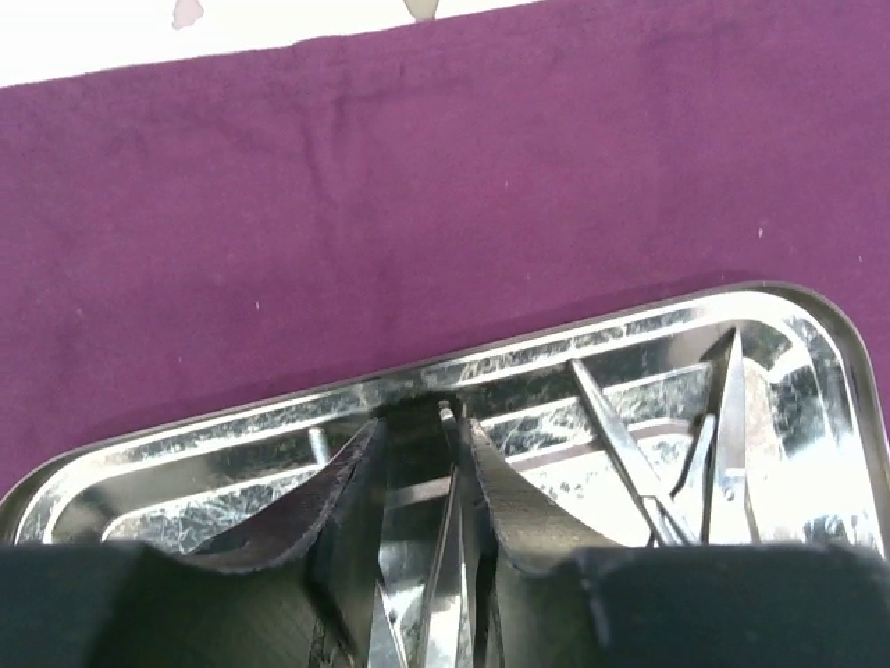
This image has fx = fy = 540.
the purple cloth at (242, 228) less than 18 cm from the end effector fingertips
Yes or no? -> Yes.
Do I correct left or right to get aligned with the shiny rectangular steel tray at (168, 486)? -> Left.
